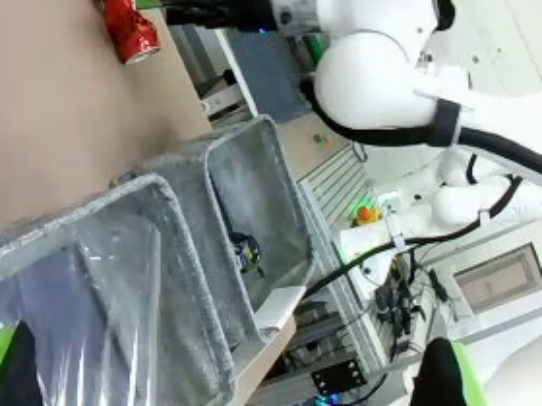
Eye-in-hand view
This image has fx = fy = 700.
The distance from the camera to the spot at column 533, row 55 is 3.21 m.
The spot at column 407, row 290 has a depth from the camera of 2.34 m.
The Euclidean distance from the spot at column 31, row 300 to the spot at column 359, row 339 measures 1.57 m.
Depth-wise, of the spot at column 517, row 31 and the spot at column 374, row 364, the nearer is the spot at column 374, row 364.
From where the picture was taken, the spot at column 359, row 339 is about 2.01 m away.
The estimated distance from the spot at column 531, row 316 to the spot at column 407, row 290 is 0.52 m.
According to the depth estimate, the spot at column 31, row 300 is 0.54 m from the camera.
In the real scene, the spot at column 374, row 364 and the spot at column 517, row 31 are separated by 1.96 m, point to point.
